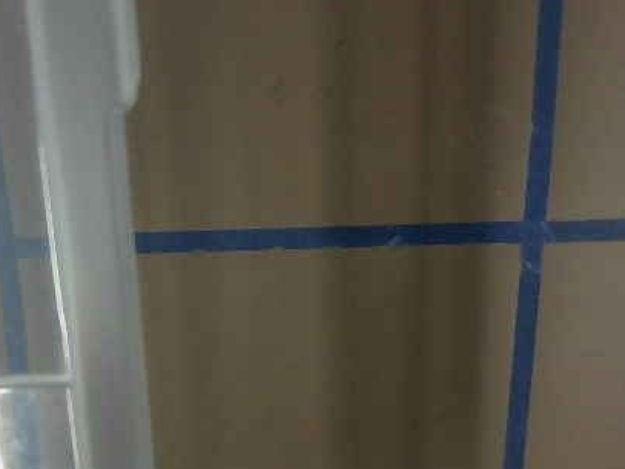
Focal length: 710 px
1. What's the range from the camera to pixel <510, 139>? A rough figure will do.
32 cm
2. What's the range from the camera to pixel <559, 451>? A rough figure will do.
36 cm
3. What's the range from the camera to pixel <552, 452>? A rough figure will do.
36 cm
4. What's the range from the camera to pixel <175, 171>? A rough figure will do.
31 cm
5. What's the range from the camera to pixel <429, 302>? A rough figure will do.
33 cm
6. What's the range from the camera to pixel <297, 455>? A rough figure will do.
35 cm
